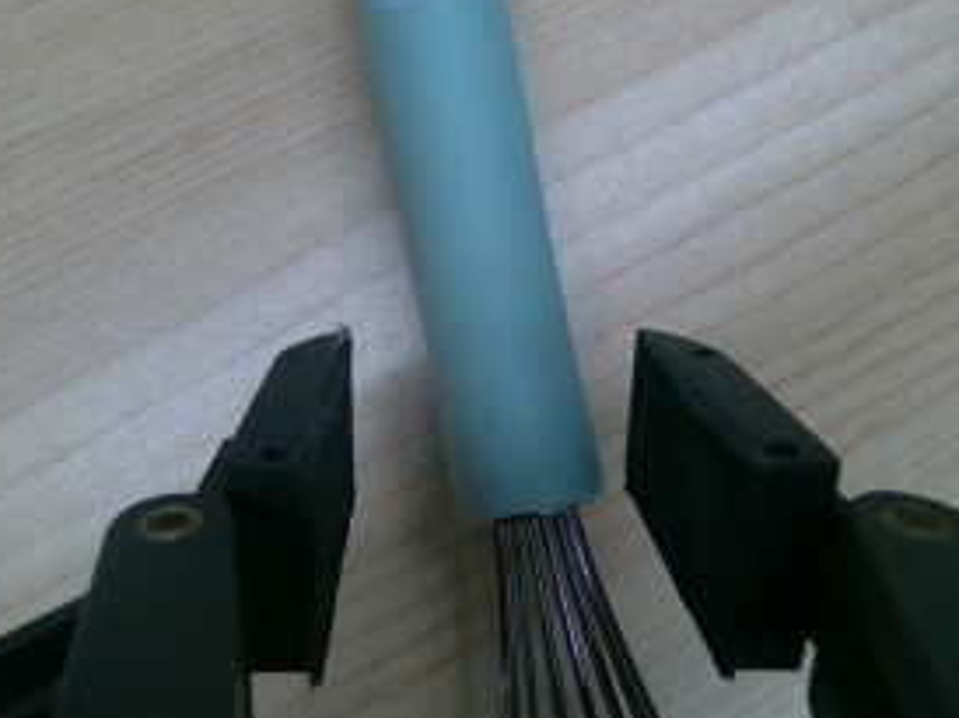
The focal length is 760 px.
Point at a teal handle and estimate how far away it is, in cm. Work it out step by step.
Location: (432, 5)
Endpoints: (403, 230), (540, 202)
Span in pixels = √((540 - 403)² + (230 - 202)²) = 140 px
Real span ≈ 2.1 cm
Depth = focal length · real span / span in pixels = 760 · 2.1 / 140 = 11.4 cm
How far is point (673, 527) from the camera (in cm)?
8.9
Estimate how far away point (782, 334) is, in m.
0.132
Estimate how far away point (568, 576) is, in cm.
8.9
